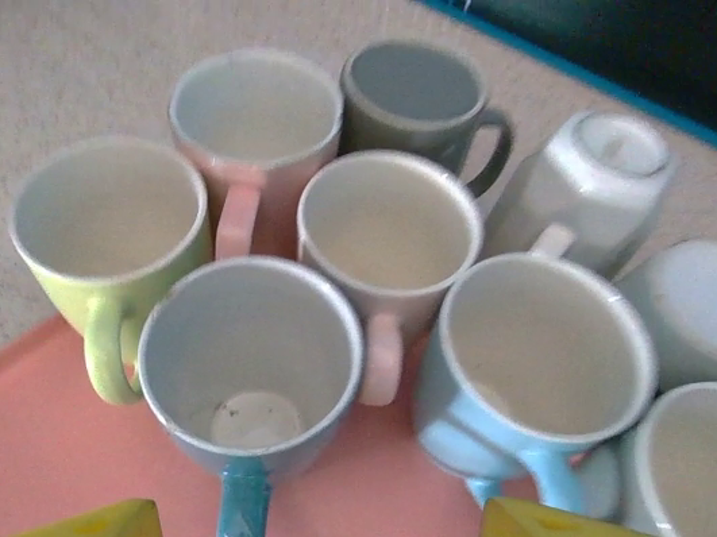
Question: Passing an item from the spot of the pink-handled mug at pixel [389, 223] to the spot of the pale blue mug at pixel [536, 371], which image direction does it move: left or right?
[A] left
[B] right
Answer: [B] right

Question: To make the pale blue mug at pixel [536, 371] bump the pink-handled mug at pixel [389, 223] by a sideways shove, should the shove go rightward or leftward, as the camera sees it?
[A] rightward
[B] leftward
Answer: [B] leftward

